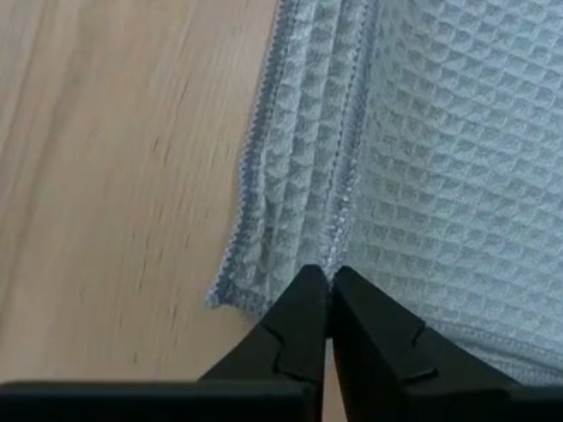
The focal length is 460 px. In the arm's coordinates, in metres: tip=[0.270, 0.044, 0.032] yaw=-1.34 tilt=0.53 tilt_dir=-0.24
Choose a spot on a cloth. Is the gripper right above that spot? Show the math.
Cloth: pixel (486, 143)
Going straight down, the gripper lands at: (295, 290)
Offset right in the image ≈ 0.067 m
Offset up in the image ≈ 0.048 m
Image right, in the arm's axes = (cos(yaw), sin(yaw)) = (cos(-1.34), sin(-1.34)) = (0.229, -0.973)
Image up, in the arm's axes = (-sin(yaw), cos(yaw)) = (0.973, 0.229)
Move = offset right × image right + offset up × image up = 0.067 × (0.229, -0.973) + 0.048 × (0.973, 0.229) = (0.062, -0.054) m
Target = tip + move = (0.270, 0.044) + (0.062, -0.054) = (0.332, -0.010) m
Length of the move = √(0.062² + (-0.054)²) = 0.082 m
Lined up (within 0.02 m)? 0.082 ≥ 0.02, so no
